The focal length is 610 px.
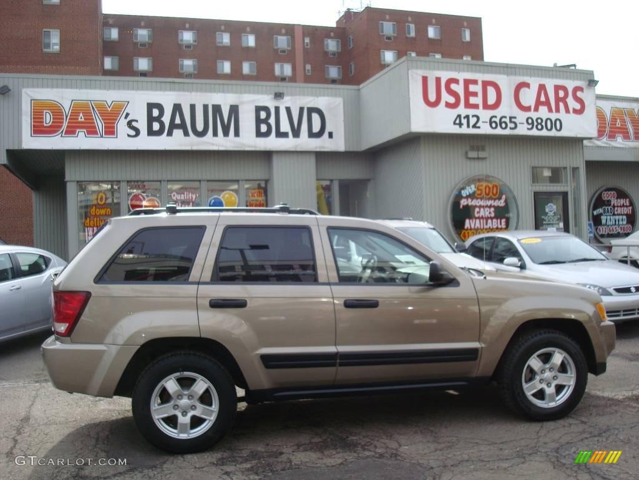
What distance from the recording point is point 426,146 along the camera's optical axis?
14508 millimetres

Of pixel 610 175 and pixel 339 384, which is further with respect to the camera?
pixel 610 175

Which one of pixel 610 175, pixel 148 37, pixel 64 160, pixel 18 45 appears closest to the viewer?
pixel 64 160

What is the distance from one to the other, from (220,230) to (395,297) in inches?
58.2

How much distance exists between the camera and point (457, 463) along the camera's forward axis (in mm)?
4375

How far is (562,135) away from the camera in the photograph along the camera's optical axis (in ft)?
49.9

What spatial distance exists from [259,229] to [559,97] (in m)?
12.6

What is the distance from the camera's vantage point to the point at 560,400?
5180 millimetres

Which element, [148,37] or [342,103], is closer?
[342,103]

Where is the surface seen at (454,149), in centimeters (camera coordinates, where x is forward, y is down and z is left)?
(1481, -218, -327)

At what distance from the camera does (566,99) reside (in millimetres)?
15188

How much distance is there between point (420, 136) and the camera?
14406 millimetres

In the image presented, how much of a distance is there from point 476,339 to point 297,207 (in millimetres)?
10790

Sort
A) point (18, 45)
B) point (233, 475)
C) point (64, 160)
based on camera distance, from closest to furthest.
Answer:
point (233, 475) → point (64, 160) → point (18, 45)

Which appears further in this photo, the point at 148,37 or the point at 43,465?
the point at 148,37

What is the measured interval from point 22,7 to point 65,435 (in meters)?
38.0

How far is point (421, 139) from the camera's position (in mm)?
14438

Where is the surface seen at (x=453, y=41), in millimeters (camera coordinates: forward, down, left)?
(57219, -18507, -12503)

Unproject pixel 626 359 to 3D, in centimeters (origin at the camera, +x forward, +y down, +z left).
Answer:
(755, 146, -379)

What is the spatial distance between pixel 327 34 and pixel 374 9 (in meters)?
5.57

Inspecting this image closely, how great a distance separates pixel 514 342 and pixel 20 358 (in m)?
6.66

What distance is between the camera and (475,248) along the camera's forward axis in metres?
11.4

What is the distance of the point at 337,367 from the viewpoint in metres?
4.72
